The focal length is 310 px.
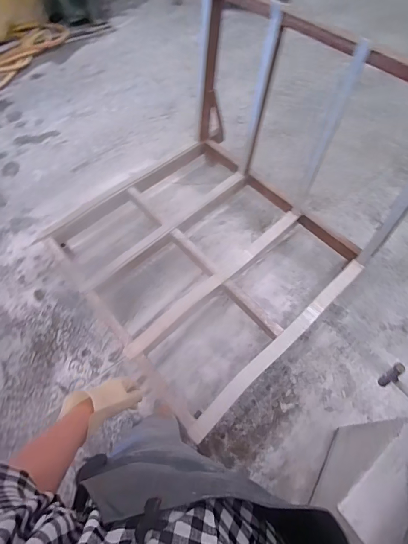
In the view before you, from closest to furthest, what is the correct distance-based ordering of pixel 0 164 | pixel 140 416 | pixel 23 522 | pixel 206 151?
pixel 23 522, pixel 140 416, pixel 206 151, pixel 0 164

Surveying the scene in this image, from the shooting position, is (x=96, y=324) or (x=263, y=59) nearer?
(x=263, y=59)

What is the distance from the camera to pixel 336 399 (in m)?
1.232

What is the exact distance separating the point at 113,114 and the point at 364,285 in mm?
1979

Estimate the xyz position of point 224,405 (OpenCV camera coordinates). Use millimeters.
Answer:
(75, 443, 1091)

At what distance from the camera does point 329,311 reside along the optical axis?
1.379 m

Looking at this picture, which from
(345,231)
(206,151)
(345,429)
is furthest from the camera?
(206,151)

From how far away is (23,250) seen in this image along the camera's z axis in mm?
1661

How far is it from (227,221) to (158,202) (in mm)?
413

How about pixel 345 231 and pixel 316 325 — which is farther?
pixel 345 231

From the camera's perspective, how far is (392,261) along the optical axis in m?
1.457

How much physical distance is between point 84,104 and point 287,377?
224.3 cm

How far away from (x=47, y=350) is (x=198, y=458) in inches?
45.65

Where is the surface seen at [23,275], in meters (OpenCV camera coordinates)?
(-0.870, 0.007, 1.612)

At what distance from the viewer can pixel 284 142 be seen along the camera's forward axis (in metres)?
1.955

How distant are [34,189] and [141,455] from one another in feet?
5.875

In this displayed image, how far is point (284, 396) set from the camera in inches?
49.08

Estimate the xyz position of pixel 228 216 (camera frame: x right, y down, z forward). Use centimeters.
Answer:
(13.1, -29.6, 161.6)

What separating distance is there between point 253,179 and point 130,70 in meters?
1.572

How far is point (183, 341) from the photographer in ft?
4.519

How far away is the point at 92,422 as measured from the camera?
503 mm

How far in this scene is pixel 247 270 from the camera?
139.4cm

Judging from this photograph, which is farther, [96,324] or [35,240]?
[35,240]
